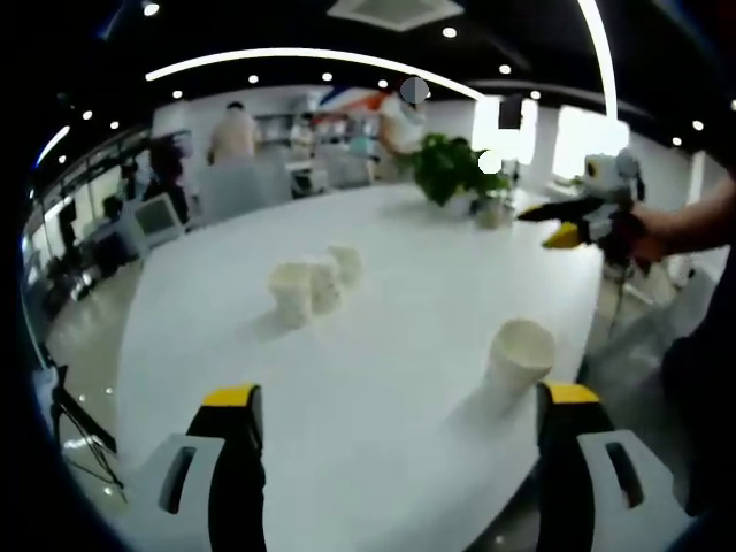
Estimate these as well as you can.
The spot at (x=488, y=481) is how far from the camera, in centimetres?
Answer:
~17.8 cm.
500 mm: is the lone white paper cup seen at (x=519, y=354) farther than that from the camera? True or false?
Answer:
False.
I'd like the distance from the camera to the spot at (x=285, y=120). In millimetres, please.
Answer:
~3845 mm.
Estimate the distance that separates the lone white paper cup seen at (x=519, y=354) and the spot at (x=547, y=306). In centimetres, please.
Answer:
~28.3 cm.
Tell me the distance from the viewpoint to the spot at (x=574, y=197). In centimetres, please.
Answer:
~28.4 cm.
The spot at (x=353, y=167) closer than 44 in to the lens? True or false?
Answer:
False.
